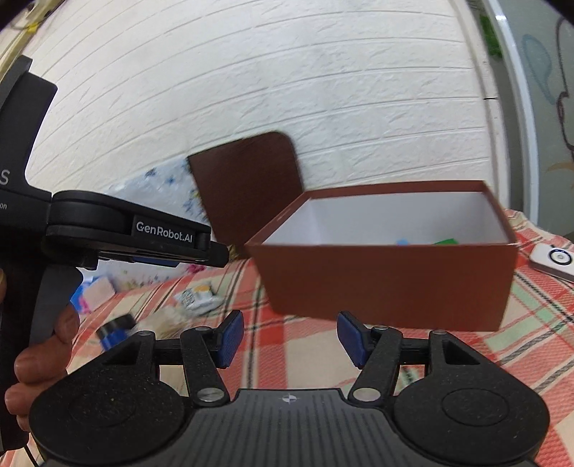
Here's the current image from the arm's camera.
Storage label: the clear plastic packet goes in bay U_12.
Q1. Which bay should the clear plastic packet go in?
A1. It should go in bay U_12.

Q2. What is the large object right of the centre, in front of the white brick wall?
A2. It is an open brown box with a white inside.

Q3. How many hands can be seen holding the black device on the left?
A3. Just one.

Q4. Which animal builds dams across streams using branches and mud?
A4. The beaver.

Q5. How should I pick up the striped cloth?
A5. Take everything off it first, then lift it gently by its edges.

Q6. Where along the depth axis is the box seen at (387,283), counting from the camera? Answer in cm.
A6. The camera depth at the box seen at (387,283) is 26.9 cm.

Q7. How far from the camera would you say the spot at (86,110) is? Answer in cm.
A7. The camera depth at the spot at (86,110) is 42.6 cm.

